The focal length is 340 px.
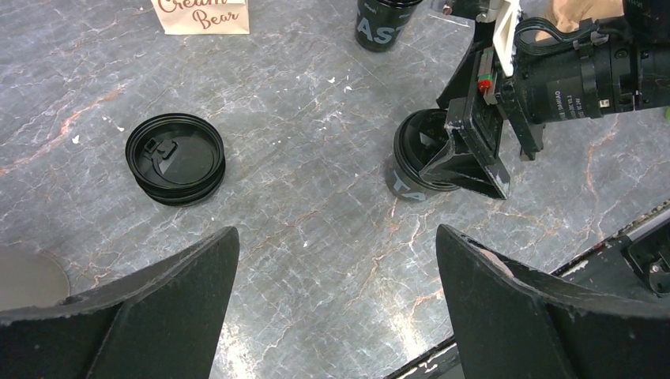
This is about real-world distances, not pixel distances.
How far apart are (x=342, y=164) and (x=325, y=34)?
0.679 feet

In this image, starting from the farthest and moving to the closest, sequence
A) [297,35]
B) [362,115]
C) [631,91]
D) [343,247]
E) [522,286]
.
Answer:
[297,35] → [362,115] → [343,247] → [631,91] → [522,286]

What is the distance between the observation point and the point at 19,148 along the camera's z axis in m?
0.38

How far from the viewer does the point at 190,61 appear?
0.44 meters

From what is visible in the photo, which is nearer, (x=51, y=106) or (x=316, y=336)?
(x=316, y=336)

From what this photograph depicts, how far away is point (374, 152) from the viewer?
0.44m

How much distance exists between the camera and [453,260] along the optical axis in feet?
0.41

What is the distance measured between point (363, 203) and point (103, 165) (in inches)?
11.78

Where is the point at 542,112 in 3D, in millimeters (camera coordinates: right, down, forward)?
(136, -52, 227)

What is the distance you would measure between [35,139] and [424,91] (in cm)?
48.2

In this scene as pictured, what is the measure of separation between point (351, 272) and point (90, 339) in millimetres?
334

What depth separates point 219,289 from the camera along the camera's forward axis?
12.3cm

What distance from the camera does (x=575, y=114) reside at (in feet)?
0.72

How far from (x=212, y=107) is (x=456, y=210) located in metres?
0.33

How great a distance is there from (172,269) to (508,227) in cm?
42.5

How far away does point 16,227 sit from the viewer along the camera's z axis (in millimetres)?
348

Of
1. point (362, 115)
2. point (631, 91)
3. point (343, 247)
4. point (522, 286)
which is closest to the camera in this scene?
point (522, 286)

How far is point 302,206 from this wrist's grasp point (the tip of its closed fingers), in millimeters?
255

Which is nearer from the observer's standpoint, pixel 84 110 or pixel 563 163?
pixel 84 110

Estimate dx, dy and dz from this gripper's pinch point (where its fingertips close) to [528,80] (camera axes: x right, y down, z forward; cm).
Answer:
(12.4, -9.0, 7.2)

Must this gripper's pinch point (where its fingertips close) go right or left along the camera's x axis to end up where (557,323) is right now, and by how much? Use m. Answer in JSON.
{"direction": "right", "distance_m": 0.044}

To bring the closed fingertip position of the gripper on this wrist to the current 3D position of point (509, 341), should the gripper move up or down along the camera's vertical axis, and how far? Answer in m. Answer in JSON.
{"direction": "down", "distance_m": 0.019}

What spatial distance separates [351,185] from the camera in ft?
1.37

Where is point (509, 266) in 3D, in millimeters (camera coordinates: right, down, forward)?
(48, 22, 96)

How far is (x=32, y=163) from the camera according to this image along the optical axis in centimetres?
37.2

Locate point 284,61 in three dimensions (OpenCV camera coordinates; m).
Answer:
(-0.077, -0.177, 0.466)

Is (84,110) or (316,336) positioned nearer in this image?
(316,336)
